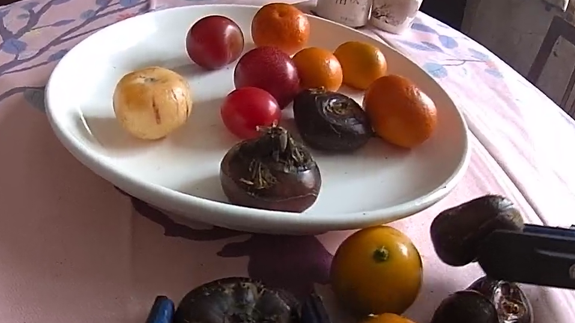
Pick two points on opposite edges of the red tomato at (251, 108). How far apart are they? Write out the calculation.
True size ≈ 2.8 cm
Endpoints: (225, 124), (272, 96)
Size in pixels = √((272 - 225)² + (124 - 96)²) = 55 px
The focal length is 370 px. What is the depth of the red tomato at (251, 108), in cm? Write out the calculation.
Distance from the camera = focal length × true size / size in pixels = 370 × 2.8 / 55 = 18.8 cm
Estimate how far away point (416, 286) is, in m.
0.123
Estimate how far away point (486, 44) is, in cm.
116.5
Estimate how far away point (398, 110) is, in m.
0.183
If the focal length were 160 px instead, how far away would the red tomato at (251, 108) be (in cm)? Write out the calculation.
Distance from the camera = focal length × true size / size in pixels = 160 × 2.8 / 55 = 8.1 cm
